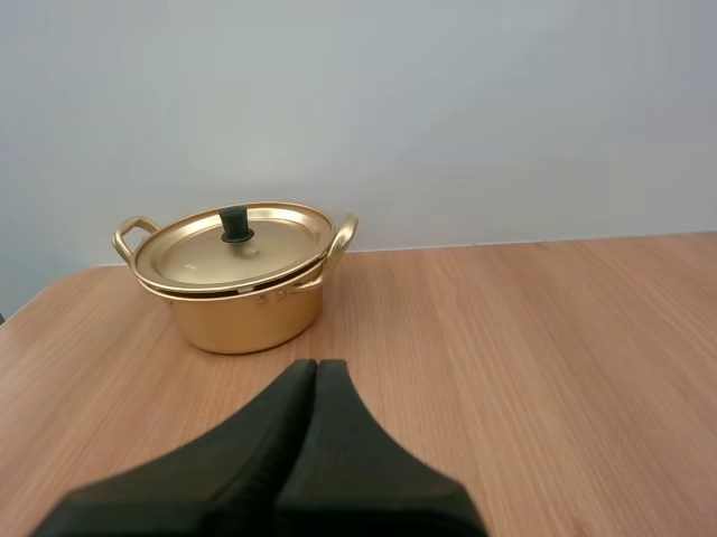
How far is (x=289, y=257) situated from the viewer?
0.34 metres

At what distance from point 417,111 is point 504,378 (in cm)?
26.6

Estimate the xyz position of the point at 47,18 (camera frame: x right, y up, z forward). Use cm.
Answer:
(-28.2, 22.1, 38.2)

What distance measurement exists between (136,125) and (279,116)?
0.473ft

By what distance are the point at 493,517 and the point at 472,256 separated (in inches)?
11.64

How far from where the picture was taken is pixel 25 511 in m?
0.25

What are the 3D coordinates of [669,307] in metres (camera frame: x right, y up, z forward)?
(0.265, -0.035, 0.378)

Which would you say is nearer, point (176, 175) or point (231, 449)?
point (231, 449)

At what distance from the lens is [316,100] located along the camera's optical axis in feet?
1.38

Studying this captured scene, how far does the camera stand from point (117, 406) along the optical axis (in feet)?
1.03

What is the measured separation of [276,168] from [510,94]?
0.806 ft

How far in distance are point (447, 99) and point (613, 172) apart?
19.9 cm

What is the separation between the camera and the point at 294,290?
0.33m

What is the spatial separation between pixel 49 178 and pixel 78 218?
5.0 centimetres

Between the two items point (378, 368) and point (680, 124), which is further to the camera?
point (680, 124)

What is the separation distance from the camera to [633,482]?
9.42 inches

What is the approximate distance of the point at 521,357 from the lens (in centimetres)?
33.4

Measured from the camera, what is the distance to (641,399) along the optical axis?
0.29 meters

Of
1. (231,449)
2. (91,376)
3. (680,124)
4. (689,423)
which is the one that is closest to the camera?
(231,449)

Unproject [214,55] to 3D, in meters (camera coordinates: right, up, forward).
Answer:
(-0.140, 0.196, 0.399)

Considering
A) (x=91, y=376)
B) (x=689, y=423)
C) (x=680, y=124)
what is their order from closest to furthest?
(x=689, y=423) < (x=91, y=376) < (x=680, y=124)

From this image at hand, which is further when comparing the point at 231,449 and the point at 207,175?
the point at 207,175

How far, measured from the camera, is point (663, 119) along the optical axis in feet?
1.42
